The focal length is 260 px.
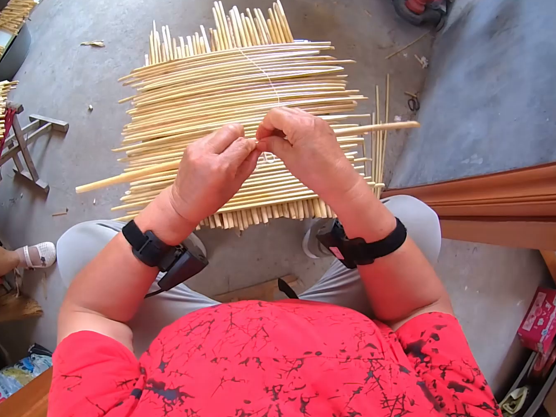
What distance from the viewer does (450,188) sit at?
1.568 ft

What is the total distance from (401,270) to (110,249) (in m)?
0.337

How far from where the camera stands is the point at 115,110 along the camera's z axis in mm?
707

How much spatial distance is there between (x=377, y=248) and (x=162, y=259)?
9.78 inches

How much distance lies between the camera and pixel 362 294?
13.93 inches

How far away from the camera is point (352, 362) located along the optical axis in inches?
7.80

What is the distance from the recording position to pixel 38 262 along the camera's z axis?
2.019ft

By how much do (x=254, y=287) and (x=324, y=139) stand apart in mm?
618

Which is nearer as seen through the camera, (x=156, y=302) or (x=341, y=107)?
(x=156, y=302)

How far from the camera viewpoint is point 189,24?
723 millimetres

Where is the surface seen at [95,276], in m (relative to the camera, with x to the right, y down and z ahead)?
(-0.209, 0.084, 0.233)

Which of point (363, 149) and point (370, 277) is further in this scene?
point (363, 149)

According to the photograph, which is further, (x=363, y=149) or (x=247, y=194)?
(x=363, y=149)

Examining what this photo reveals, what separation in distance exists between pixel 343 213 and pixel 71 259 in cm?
37.5

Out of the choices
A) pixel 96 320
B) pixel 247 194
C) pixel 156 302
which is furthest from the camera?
pixel 247 194

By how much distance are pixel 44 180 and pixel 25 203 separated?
156 mm

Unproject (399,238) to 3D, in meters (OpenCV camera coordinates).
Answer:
(0.139, 0.035, 0.266)

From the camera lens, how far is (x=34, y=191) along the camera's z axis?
2.140ft

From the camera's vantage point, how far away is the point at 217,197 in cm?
26.1

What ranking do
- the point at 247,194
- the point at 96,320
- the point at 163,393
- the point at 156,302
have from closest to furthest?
the point at 163,393 → the point at 96,320 → the point at 156,302 → the point at 247,194

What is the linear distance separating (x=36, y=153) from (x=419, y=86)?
1601 mm

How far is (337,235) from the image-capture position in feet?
1.034

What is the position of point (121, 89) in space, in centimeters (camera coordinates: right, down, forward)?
(-55.2, -42.7, 71.1)
